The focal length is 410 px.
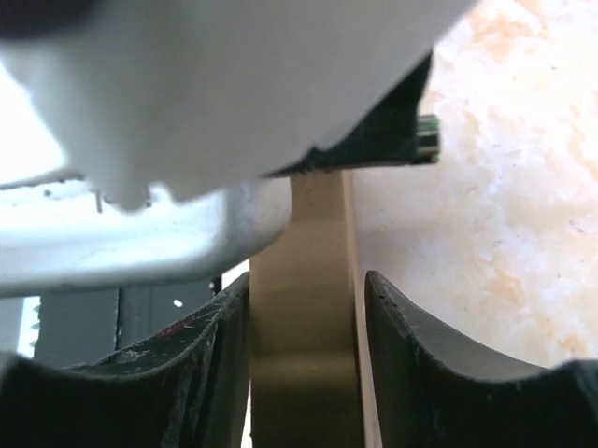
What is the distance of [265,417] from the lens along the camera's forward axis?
0.358 feet

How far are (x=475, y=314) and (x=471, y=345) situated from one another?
0.563 feet

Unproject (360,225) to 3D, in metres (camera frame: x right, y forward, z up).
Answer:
(0.041, 0.264, -0.001)

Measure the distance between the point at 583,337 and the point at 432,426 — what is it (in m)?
0.217

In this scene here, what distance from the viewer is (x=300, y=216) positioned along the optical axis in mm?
125

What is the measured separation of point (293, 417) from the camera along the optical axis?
0.109 meters

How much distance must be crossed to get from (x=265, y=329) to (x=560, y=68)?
0.292m

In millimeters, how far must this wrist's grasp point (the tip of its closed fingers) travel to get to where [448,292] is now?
130

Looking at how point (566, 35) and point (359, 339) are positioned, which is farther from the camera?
point (566, 35)

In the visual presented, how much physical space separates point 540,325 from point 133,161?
25.8 centimetres

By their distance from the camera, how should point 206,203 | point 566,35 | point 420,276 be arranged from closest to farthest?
point 206,203, point 420,276, point 566,35

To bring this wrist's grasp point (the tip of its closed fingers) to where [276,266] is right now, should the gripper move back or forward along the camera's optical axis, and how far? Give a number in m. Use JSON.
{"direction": "back", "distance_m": 0.028}

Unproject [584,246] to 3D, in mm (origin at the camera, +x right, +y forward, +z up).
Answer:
(178, 239, -14)

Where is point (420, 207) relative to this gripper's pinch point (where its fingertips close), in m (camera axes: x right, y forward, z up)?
(0.075, 0.113, 0.032)

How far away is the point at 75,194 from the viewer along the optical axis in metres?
0.038

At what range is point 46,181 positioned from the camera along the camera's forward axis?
0.038 meters

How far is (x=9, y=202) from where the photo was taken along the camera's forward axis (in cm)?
3.9

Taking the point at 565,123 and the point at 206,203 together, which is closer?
the point at 206,203

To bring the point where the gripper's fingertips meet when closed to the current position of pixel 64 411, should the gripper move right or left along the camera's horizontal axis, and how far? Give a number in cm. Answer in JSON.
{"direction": "left", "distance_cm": 2.9}

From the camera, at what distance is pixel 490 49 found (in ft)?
0.953

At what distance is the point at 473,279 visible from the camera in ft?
0.798

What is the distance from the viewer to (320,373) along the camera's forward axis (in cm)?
11.2

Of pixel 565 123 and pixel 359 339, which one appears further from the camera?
pixel 565 123

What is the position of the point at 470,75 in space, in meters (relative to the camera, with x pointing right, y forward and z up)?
(0.125, 0.286, 0.108)

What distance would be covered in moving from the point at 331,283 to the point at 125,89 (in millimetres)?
94

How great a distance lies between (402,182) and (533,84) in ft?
0.397

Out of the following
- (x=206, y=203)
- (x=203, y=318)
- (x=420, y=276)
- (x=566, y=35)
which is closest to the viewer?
(x=206, y=203)
